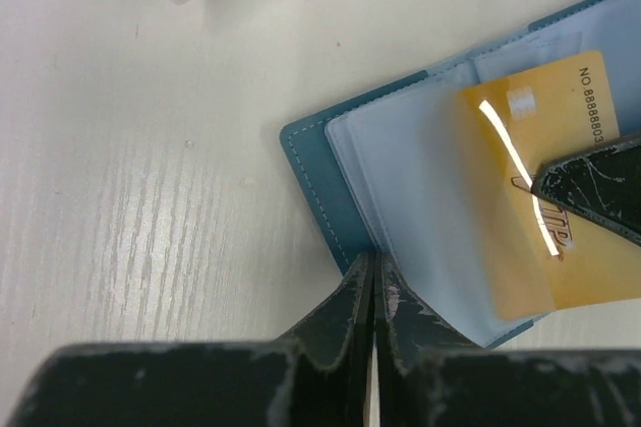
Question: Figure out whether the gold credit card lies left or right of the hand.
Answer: right

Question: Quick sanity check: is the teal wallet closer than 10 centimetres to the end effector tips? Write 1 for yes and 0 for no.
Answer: 1

